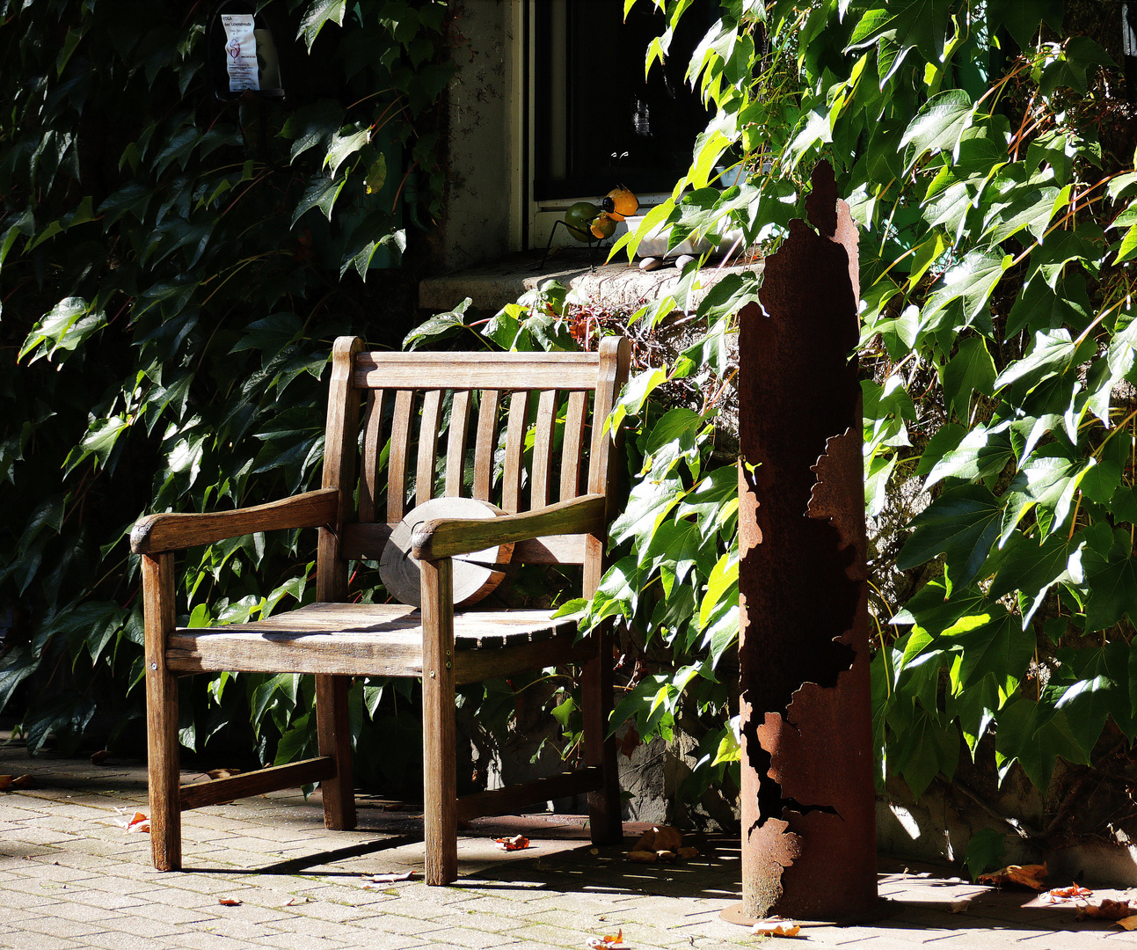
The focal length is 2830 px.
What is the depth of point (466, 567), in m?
6.687
